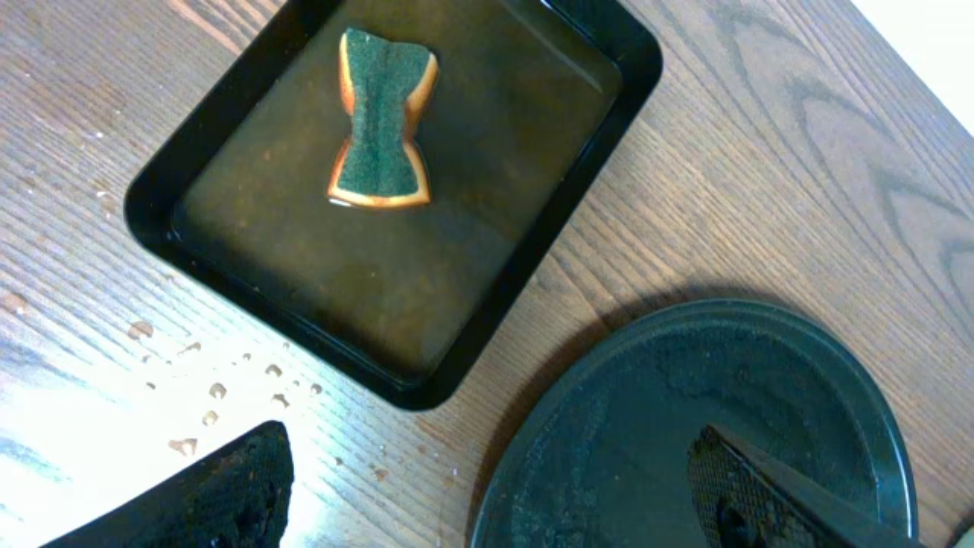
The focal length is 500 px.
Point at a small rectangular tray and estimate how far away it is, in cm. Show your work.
Pixel: (387, 286)
Endpoints: (255, 43), (553, 238)
Size in the image = √((553 − 255)² + (238 − 43)²) = 356 px
Real size ≈ 19.0 cm
Distance = focal length × real size / size in the image = 500 × 19.0 / 356 = 26.7 cm
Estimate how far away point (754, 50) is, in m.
0.37
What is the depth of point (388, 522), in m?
0.30
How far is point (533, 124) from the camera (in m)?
0.32
